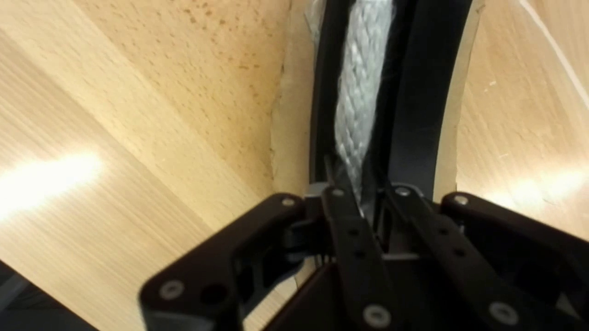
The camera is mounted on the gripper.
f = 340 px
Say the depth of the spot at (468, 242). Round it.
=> Roughly 9 cm from the viewpoint.
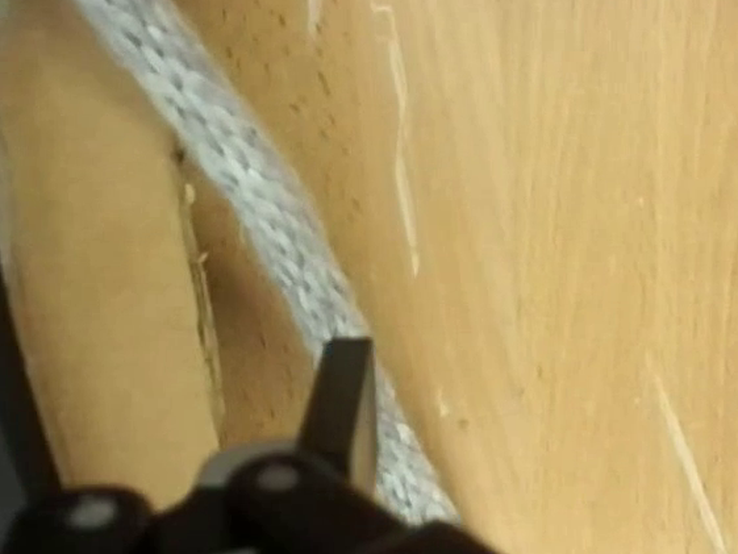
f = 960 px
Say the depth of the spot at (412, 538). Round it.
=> Roughly 9 cm from the viewpoint.
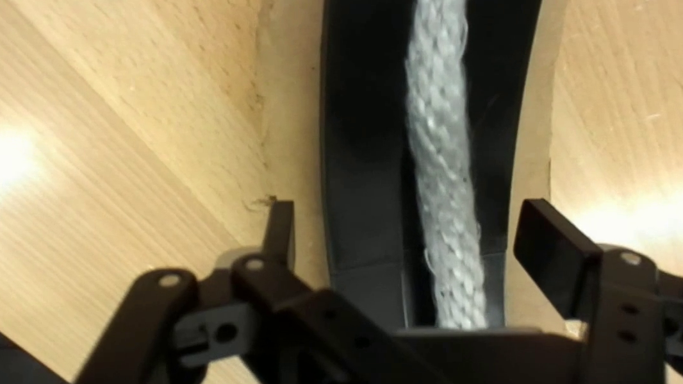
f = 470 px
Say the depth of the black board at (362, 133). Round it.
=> Roughly 14 cm from the viewpoint.
